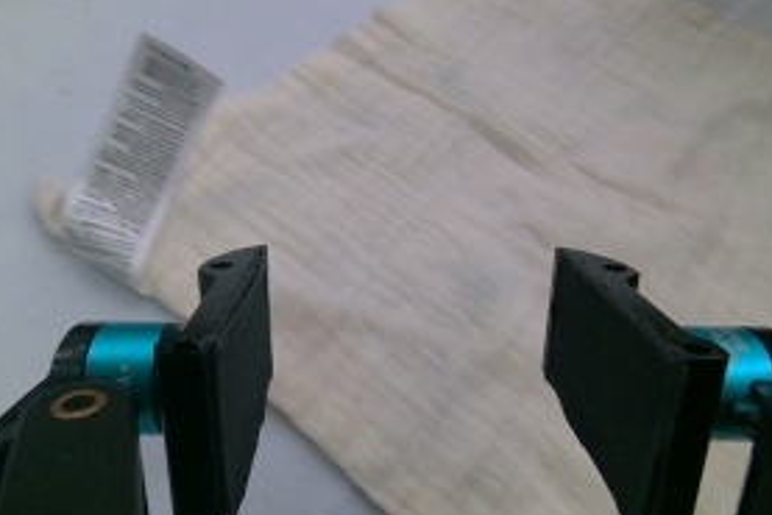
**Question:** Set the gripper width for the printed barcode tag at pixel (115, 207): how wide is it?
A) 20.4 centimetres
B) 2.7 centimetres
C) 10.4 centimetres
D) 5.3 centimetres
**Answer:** B) 2.7 centimetres

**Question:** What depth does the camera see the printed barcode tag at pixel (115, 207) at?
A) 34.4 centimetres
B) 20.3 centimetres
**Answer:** B) 20.3 centimetres

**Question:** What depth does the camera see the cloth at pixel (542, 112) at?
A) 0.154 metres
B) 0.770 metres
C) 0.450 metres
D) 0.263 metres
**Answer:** D) 0.263 metres

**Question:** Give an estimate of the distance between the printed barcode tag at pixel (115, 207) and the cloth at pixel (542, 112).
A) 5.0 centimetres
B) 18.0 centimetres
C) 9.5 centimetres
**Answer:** B) 18.0 centimetres

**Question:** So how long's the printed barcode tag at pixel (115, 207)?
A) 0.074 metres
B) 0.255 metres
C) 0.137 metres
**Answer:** A) 0.074 metres

